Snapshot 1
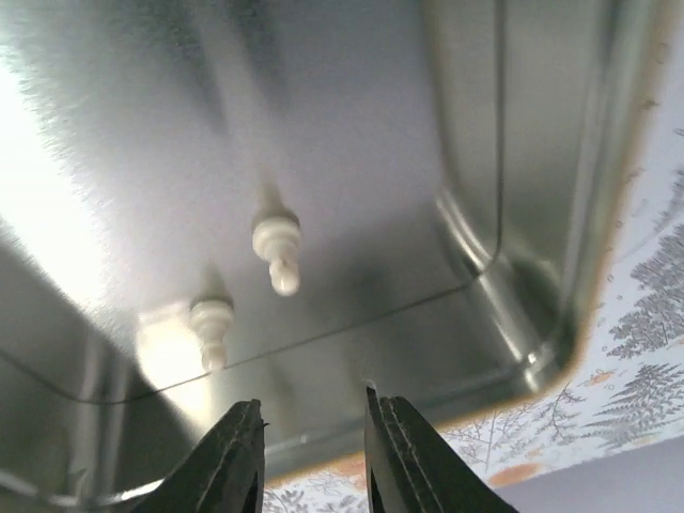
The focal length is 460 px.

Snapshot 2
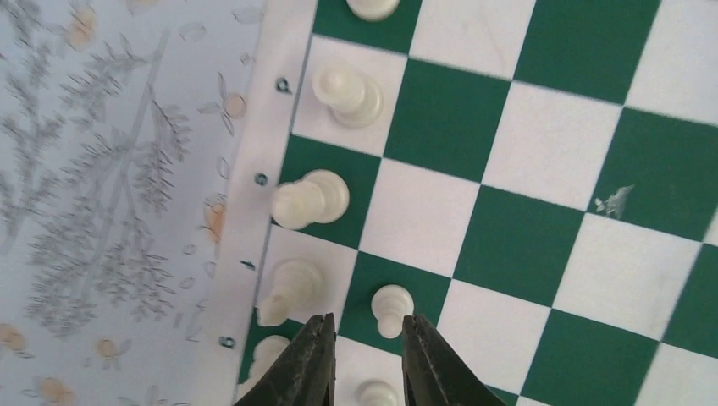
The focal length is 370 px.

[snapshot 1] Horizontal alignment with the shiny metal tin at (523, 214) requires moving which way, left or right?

Right.

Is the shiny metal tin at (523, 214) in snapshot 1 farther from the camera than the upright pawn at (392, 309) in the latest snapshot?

Yep.

